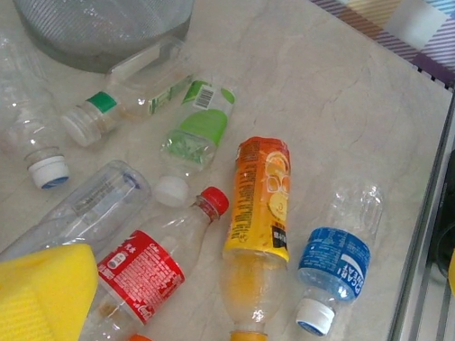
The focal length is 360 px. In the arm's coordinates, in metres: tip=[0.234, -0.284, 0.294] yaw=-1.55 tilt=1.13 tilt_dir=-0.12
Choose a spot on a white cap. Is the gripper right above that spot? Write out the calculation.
White cap: pixel (315, 317)
Where the gripper would land: below the image
Gap right in the image ≈ 0.111 m
Gap up in the image ≈ 0.030 m
Image right, in the arm's axes = (cos(yaw), sin(yaw)) = (cos(-1.55), sin(-1.55)) = (0.021, -1.000)
Image up, in the arm's axes = (-sin(yaw), cos(yaw)) = (1.000, 0.021)
Move = gap right · image right + gap up · image up = 0.111 · (0.021, -1.000) + 0.030 · (1.000, 0.021) = (0.032, -0.110) m
Target = tip + move = (0.234, -0.284) + (0.032, -0.110) = (0.266, -0.394) m
Distance to move = √(0.032² + (-0.110)²) = 0.115 m
Lined up (within 0.02 m)? 0.115 ≥ 0.02, so no
